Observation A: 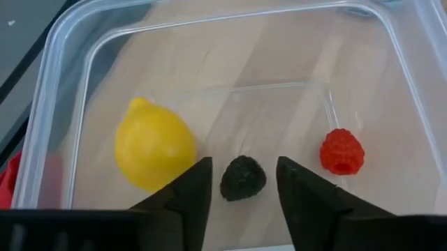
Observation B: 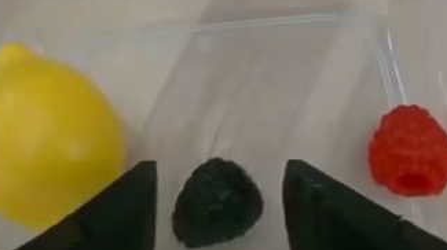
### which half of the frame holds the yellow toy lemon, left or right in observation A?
left

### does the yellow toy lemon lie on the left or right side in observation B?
left

